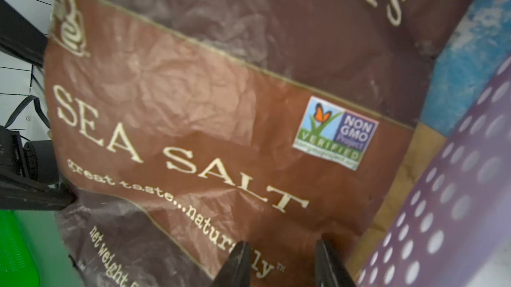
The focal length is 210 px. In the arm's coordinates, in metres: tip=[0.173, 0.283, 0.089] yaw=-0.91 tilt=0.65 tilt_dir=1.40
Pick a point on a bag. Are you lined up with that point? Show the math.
Bag: pixel (282, 242)
Where the gripper would land, going straight down: (283, 252)
Gap right in the image ≈ 0.001 m
Gap up in the image ≈ 0.006 m
Image right, in the arm's axes = (cos(yaw), sin(yaw)) = (cos(-0.91), sin(-0.91)) = (0.614, -0.790)
Image up, in the arm's axes = (-sin(yaw), cos(yaw)) = (0.790, 0.614)
Move = gap right * image right + gap up * image up = 0.001 * (0.614, -0.790) + 0.006 * (0.790, 0.614) = (0.005, 0.003) m
New position = tip + move = (0.173, 0.283) + (0.005, 0.003) = (0.178, 0.286) m
Distance to move = sqrt(0.005^2 + 0.003^2) = 0.006 m
Lined up (within 0.02 m)? 0.006 < 0.02, so yes
